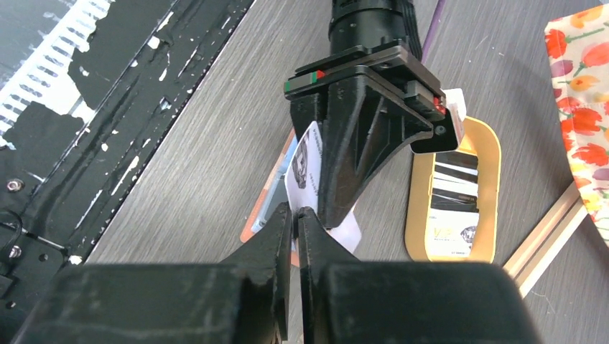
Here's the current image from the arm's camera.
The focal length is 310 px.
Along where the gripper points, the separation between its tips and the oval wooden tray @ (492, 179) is 15.8 cm.
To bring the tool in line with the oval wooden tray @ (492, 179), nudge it right.
